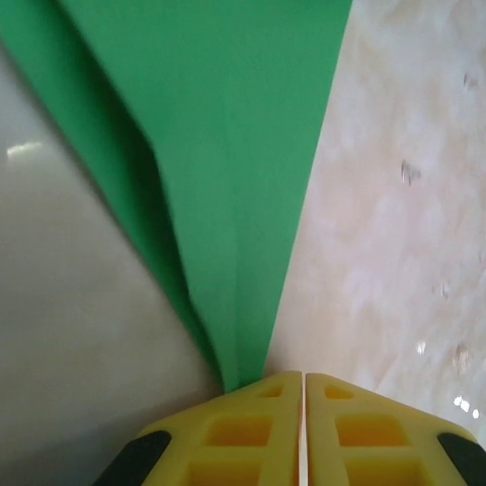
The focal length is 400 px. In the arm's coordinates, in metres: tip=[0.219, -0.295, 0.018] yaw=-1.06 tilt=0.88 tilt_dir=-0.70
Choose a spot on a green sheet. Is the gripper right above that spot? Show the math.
Green sheet: pixel (221, 81)
Where the gripper would land: (286, 383)
Gap right in the picture ≈ -0.017 m
Gap up in the picture ≈ 0.067 m
Picture right, in the arm's axes = (cos(yaw), sin(yaw)) = (cos(-1.06), sin(-1.06)) = (0.489, -0.872)
Picture up, in the arm's axes = (-sin(yaw), cos(yaw)) = (0.872, 0.489)
Move = gap right * picture right + gap up * picture up = -0.017 * (0.489, -0.872) + 0.067 * (0.872, 0.489) = (0.050, 0.048) m
Target = tip + move = (0.219, -0.295) + (0.050, 0.048) = (0.269, -0.247) m
Length of the move = sqrt(0.050^2 + 0.048^2) = 0.069 m
Lined up (within 0.02 m)? 0.069 >= 0.02, so no
